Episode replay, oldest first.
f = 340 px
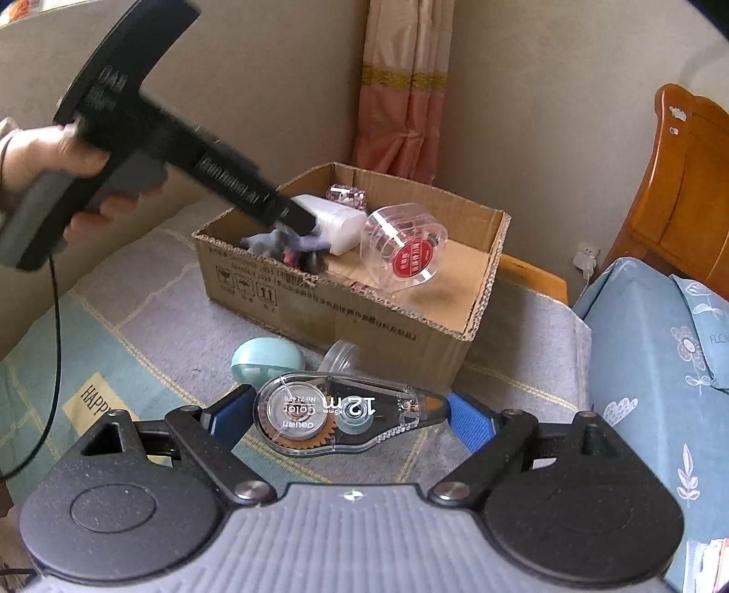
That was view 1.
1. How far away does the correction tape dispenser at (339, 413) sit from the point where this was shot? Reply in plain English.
Relative to the camera, the correction tape dispenser at (339, 413) sits at a depth of 12.8 cm.
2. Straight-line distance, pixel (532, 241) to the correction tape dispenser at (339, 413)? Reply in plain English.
Measured point to point, pixel (532, 241) and the correction tape dispenser at (339, 413) are 124.3 cm apart.
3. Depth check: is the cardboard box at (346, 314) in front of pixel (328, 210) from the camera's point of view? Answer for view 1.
Yes
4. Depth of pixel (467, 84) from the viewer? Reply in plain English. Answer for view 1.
Relative to the camera, pixel (467, 84) sits at a depth of 89.8 cm.
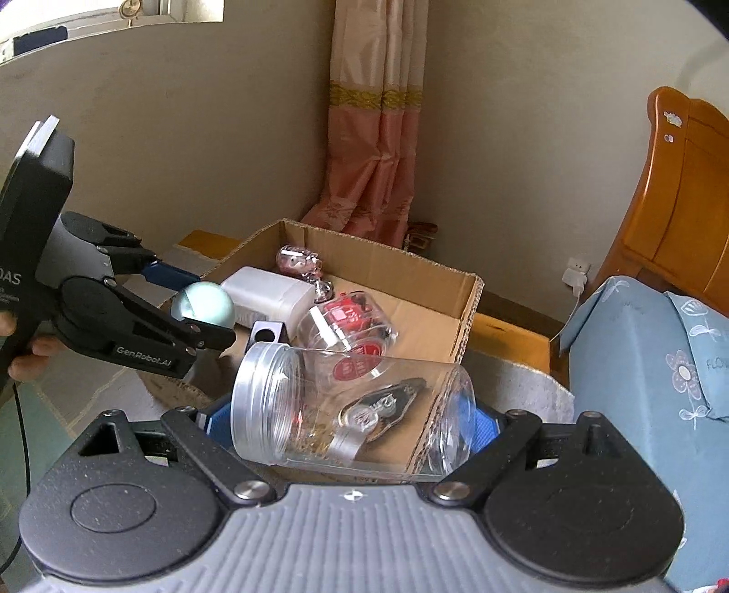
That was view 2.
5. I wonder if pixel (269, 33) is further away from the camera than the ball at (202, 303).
Yes
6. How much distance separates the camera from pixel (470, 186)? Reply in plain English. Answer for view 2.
The estimated depth of pixel (470, 186) from the camera is 103.4 cm.
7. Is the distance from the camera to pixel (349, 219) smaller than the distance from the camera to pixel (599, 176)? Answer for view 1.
Yes
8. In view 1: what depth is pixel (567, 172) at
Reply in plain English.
Measured from the camera, pixel (567, 172) is 91.0 cm away.
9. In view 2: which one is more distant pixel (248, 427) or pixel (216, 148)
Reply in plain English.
Of pixel (248, 427) and pixel (216, 148), the one sitting further away is pixel (216, 148).
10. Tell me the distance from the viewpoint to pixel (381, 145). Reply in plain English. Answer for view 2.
The range from the camera to pixel (381, 145) is 78.1 cm.
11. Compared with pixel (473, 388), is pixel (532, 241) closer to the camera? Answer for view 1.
No
